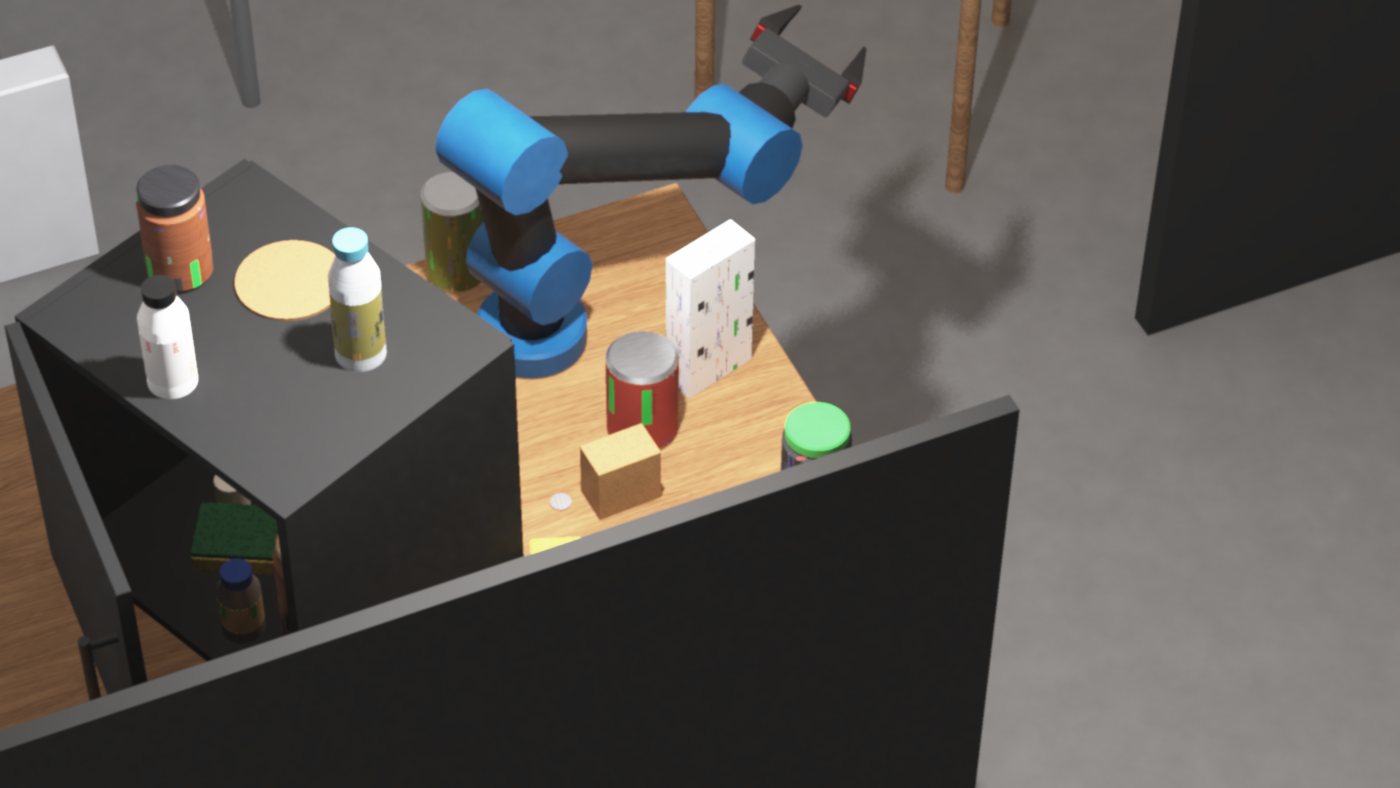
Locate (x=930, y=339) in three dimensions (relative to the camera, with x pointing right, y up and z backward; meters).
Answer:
(0.324, 0.077, -4.753)

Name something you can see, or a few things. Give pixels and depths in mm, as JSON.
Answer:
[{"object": "sponge", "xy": [233, 537], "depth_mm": 3319}, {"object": "bottle", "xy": [166, 339], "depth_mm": 2994}]

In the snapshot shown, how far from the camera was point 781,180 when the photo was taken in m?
3.481

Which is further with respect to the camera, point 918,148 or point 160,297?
point 918,148

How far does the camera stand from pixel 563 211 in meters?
4.920

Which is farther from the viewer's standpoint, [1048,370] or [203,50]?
[203,50]

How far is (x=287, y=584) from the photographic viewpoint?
3.029m

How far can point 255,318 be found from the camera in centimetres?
312.0

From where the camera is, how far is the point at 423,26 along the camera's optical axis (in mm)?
5193

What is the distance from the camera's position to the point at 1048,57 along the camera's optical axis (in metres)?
5.158

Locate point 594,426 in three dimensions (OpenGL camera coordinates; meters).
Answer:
(-0.109, -0.033, -3.477)

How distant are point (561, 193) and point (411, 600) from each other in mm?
2135

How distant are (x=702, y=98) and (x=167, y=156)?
1724 mm

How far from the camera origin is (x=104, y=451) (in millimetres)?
3313

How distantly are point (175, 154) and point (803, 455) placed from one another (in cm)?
194.2

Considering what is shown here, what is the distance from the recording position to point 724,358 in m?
3.505

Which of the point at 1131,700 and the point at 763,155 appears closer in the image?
the point at 763,155

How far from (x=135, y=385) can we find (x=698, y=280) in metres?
0.614
